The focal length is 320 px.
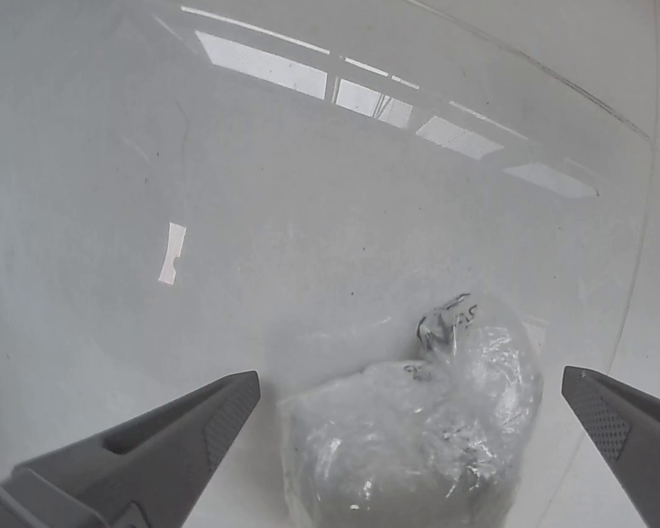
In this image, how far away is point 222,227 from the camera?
4.49 inches

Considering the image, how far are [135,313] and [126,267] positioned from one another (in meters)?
0.017

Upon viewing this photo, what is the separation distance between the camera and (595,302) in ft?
0.418

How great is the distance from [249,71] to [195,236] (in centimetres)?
6.3

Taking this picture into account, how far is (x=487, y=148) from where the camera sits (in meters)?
0.116

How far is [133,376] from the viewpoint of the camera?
116mm

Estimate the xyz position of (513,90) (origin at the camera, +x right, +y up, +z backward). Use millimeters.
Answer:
(79, 76, -113)

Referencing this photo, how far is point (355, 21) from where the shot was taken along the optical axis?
10.6cm

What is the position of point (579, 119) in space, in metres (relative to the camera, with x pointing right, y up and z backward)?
(0.121, 0.069, -0.116)

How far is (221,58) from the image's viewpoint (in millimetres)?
105

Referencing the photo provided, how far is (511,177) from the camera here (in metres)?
0.118

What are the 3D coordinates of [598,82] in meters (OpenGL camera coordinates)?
(0.139, 0.094, -0.113)

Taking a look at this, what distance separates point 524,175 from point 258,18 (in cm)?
12.9

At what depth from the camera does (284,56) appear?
0.106 metres

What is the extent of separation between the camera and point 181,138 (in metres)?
0.109

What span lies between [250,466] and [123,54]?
16.6 centimetres

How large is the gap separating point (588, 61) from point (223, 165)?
0.186 meters

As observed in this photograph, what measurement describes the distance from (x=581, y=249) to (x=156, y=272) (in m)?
0.183
